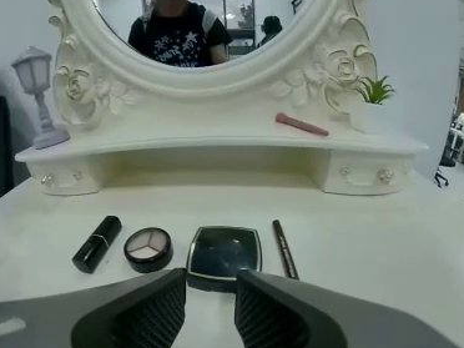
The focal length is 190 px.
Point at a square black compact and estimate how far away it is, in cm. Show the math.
Location: (226, 251)
Opposite edges: (188, 255), (261, 261)
Apparent span = sqrt((261 - 188)**2 + (261 - 255)**2) = 73 px
Real span ~ 6.6 cm
Depth = focal length * real span / apparent span = 190 * 6.6 / 73 = 17.2 cm
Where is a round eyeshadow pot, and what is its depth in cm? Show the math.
Location: (150, 248)
Opposite edges: (127, 261), (170, 239)
Apparent span = sqrt((170 - 127)**2 + (261 - 239)**2) = 48 px
Real span ~ 4.6 cm
Depth = focal length * real span / apparent span = 190 * 4.6 / 48 = 18.2 cm
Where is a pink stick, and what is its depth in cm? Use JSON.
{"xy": [302, 126], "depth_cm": 25.7}
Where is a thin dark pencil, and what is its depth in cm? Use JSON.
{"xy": [283, 248], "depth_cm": 18.2}
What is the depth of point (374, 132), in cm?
24.1
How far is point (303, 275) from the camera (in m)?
0.157
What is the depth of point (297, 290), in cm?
7.8
